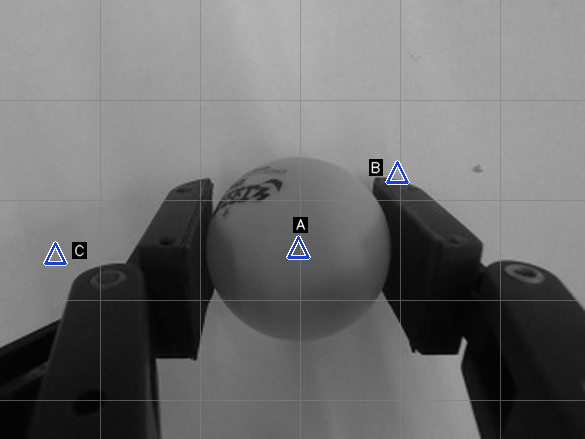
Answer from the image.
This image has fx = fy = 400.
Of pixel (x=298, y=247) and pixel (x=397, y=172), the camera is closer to pixel (x=298, y=247).
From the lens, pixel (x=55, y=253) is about 10.4 cm away.
